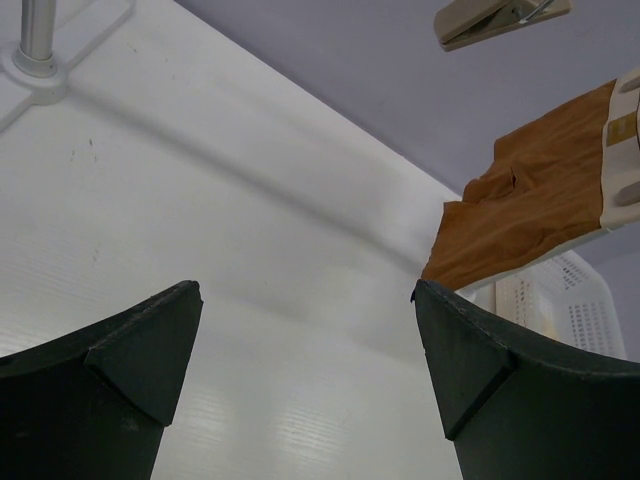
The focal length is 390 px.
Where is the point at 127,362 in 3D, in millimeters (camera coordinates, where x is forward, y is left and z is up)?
(95, 48, -29)

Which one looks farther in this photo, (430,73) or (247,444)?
(430,73)

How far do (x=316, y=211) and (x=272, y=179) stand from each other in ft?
0.250

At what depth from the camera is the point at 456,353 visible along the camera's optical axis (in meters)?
0.107

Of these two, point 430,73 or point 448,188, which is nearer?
point 430,73

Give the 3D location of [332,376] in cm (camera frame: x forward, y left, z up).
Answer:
(46.5, -1.2, -15.6)

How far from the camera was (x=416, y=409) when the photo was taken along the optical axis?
20.29 inches

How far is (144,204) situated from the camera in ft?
1.377

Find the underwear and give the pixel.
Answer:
[530, 190]

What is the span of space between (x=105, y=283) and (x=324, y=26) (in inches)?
18.13

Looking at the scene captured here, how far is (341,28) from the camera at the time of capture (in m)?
0.568

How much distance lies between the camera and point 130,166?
1.401 ft

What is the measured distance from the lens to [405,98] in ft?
2.116

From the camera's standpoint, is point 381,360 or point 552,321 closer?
point 381,360

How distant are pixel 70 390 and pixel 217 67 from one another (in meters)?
0.571

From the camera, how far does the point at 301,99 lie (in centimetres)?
63.5

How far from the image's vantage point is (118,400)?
0.299 feet

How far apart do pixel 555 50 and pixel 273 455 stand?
628mm
